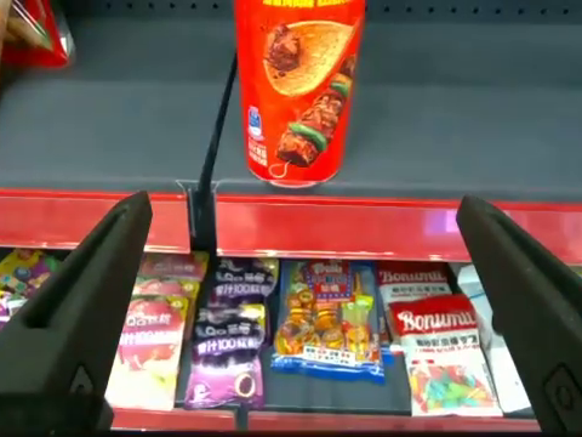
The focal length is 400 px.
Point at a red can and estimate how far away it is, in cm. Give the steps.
Location: (302, 85)
Endpoints: (240, 94), (352, 94)
Size in the image = 352 - 240 = 112 px
Real size ~ 6.2 cm
Depth = focal length * real size / size in the image = 400 * 6.2 / 112 = 22.1 cm
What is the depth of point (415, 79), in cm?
35.5
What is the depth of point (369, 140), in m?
0.287
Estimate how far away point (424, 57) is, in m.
0.387
